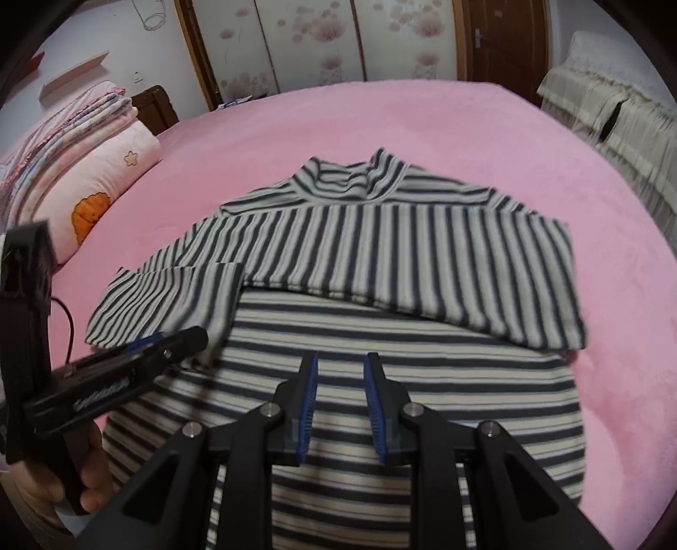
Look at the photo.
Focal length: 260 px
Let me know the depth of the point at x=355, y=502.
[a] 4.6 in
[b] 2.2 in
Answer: [a]
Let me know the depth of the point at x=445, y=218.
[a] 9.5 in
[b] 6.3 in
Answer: [a]
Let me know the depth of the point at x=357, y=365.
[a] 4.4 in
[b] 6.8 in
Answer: [b]
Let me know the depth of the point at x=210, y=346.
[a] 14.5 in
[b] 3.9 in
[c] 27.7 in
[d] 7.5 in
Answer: [d]
